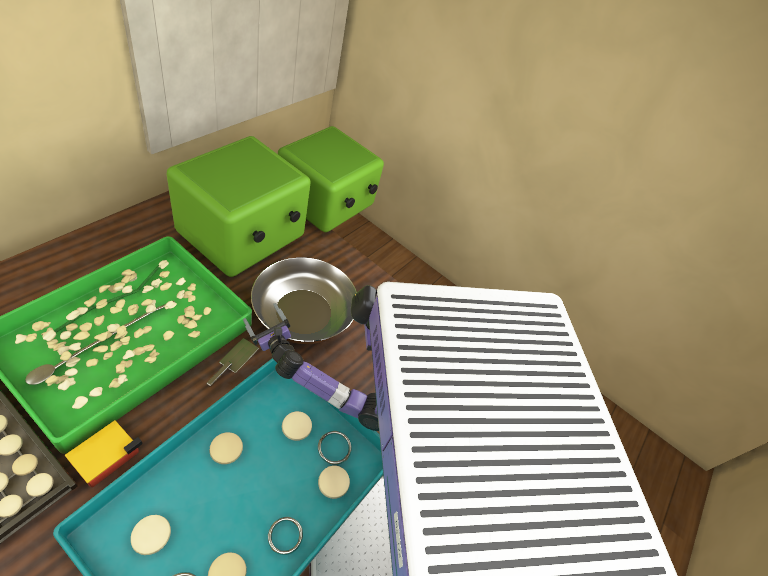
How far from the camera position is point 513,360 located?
1.07 metres

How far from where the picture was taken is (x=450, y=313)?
111.6 centimetres

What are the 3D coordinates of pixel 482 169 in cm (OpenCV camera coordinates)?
(58.8, -70.7, 281.7)

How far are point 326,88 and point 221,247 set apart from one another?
1658mm

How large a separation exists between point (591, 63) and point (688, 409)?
2023 mm

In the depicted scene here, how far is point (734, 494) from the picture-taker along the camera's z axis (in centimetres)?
258.1

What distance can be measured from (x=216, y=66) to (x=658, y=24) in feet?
6.56

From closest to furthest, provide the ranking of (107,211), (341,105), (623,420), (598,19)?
(598,19)
(107,211)
(623,420)
(341,105)

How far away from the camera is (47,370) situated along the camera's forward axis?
160.1 cm

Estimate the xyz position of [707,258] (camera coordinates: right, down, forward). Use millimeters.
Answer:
(1566, -143, 2285)

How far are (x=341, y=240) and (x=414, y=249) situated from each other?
1245 mm

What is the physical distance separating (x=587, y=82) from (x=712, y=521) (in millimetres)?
2427

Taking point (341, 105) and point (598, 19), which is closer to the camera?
point (598, 19)

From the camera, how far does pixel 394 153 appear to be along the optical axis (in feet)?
10.43

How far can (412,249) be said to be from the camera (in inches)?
139.56

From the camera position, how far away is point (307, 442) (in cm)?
167.1

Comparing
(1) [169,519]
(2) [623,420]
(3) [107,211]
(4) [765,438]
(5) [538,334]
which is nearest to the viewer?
(5) [538,334]

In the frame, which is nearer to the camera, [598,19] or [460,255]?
[598,19]

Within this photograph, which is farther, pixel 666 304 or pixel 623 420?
pixel 623 420

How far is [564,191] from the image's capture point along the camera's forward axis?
2566 millimetres

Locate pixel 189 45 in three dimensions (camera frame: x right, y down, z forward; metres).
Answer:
(-0.888, -1.107, 2.154)

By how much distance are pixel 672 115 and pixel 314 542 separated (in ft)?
7.33

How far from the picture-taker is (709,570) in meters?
2.34
